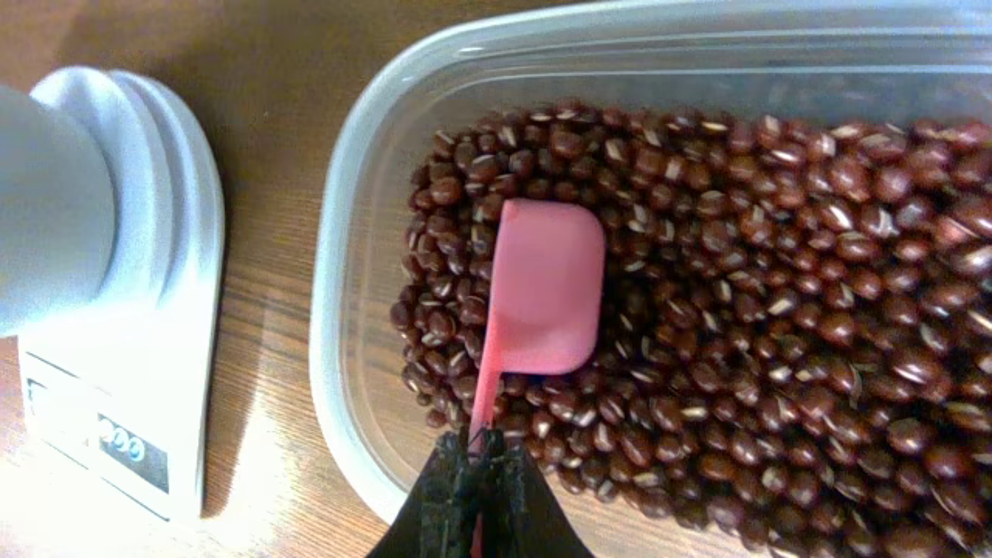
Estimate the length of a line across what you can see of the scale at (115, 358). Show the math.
Real size ≈ 21.4 cm
Edge pixels: (111, 486), (132, 74)
Size in pixels = √((132 − 111)² + (486 − 74)²) = 413 px
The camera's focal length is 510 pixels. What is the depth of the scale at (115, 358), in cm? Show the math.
Distance from the camera = focal length × real size / size in pixels = 510 × 21.4 / 413 = 26.4 cm
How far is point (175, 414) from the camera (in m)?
0.23
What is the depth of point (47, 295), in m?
0.20
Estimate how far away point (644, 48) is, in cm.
9.4
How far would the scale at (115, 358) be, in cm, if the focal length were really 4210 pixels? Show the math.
Distance from the camera = focal length × real size / size in pixels = 4210 × 21.4 / 413 = 218.1 cm
